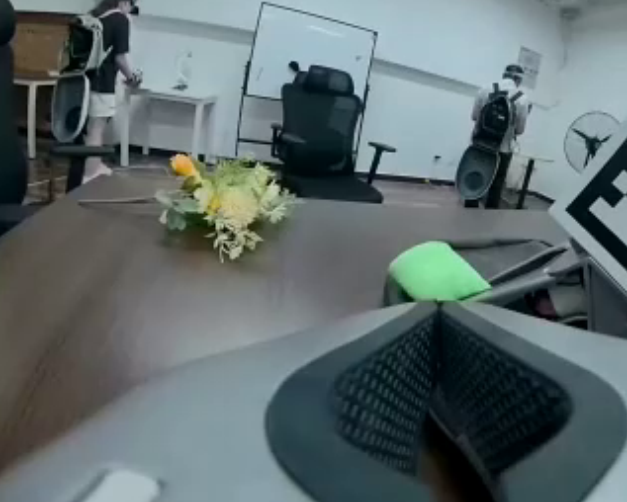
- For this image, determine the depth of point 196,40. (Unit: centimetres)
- Approx. 265.0 cm.
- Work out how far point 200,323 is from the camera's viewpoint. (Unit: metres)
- Approx. 0.309 m.
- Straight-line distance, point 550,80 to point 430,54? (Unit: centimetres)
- Approx. 212.2 cm.
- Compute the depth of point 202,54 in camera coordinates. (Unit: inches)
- Approx. 107.4 in.
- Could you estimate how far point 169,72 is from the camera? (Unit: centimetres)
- Approx. 279.4 cm.
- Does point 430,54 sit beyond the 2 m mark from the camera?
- Yes.
